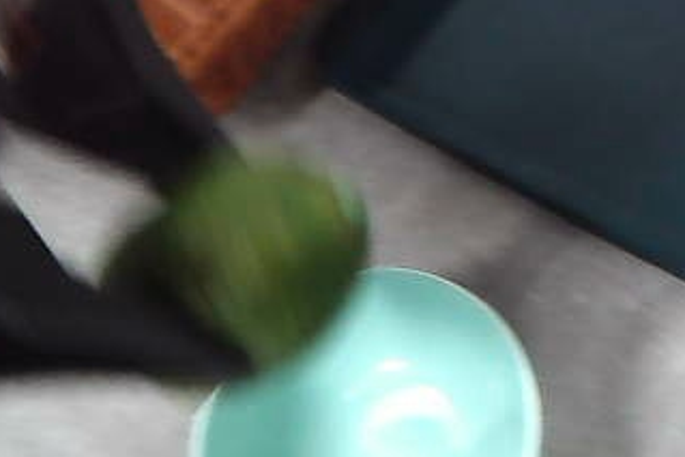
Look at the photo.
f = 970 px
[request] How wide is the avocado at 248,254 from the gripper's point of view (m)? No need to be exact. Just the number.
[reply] 0.05
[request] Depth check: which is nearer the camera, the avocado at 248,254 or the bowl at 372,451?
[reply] avocado
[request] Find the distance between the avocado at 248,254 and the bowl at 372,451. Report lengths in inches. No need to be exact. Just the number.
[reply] 7
